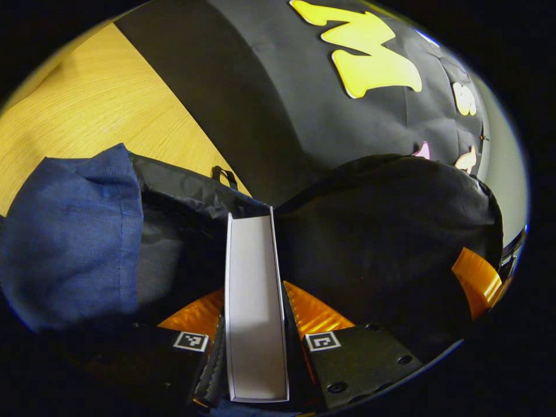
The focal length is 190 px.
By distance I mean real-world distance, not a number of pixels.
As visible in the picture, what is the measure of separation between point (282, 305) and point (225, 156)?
1.420 feet

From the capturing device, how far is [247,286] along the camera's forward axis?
10.9cm

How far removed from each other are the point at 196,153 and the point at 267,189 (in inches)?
9.89

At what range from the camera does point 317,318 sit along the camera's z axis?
87 mm

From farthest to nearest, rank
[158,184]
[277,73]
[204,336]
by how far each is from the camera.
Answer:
[277,73]
[158,184]
[204,336]

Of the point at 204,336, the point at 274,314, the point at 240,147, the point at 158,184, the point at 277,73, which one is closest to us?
the point at 204,336

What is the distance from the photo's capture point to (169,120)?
249 millimetres

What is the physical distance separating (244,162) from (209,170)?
0.13 metres

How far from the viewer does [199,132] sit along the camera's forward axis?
1.164ft

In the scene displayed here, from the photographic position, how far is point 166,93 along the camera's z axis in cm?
24.8

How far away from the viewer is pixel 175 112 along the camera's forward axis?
0.27m

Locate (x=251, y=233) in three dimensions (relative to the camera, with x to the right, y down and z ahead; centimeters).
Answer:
(-2.1, 2.2, 14.2)

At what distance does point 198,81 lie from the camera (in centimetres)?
26.7

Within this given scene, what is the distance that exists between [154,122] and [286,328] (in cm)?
32.3

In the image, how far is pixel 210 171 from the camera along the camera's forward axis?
0.36 m

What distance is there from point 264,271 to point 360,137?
0.47m

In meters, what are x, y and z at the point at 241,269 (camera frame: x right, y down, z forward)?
(-0.024, 0.047, 0.118)

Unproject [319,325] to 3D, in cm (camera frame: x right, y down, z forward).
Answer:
(2.5, 7.1, 8.0)

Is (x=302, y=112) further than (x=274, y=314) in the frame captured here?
Yes

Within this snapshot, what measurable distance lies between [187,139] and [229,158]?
157 millimetres

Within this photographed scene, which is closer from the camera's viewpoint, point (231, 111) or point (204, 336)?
point (204, 336)

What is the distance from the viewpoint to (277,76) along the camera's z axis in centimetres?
28.7
